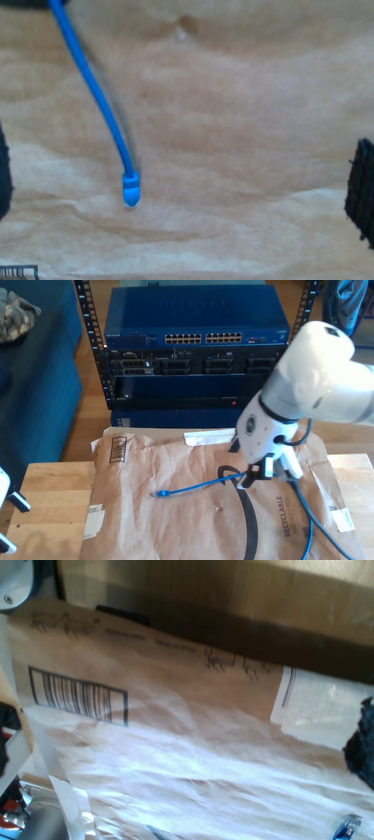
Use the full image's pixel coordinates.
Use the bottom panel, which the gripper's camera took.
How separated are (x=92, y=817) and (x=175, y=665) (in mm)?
330

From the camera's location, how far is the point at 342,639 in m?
0.284

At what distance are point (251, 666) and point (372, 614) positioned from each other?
113mm

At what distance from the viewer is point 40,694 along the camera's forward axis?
0.269 meters

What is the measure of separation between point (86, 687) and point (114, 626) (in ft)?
0.158

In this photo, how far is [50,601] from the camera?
0.252m

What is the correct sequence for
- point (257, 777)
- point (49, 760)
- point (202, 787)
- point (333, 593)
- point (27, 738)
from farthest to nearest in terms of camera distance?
point (27, 738) > point (49, 760) > point (202, 787) > point (257, 777) > point (333, 593)

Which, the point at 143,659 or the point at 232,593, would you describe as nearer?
the point at 143,659

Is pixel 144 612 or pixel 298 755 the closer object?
pixel 298 755

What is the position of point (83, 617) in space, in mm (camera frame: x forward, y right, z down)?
(243, -70, -58)

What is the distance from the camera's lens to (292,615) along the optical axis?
282mm

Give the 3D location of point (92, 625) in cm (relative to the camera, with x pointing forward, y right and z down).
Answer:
(23.7, -6.2, -5.1)

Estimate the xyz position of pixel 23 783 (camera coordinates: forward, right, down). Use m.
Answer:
(0.619, -0.280, 0.139)

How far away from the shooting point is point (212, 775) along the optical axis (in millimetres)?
319

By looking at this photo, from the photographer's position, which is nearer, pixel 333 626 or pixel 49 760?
pixel 333 626

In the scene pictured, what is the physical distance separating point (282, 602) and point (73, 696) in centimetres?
17.4

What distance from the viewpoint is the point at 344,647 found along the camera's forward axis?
0.943 feet

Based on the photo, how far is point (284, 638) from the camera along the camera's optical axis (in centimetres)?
29.7

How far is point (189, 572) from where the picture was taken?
0.283m

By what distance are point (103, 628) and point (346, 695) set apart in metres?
0.158

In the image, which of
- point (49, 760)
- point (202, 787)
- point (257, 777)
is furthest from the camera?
point (49, 760)

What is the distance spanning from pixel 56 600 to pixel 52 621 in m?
0.025

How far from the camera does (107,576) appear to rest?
1.007ft
